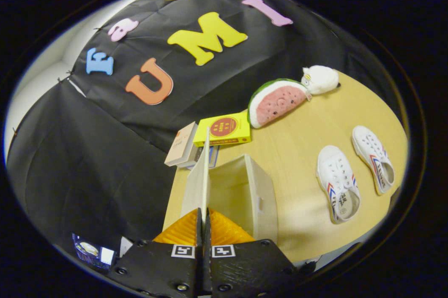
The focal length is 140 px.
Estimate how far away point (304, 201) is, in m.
0.264
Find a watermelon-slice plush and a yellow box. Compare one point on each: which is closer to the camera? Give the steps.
Watermelon-slice plush: pixel (280, 96), depth ≈ 45.1 cm
Yellow box: pixel (229, 126), depth ≈ 61.9 cm
Comparison: 45.1 < 61.9
Answer: watermelon-slice plush
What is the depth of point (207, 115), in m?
0.898
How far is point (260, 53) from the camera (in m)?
0.517
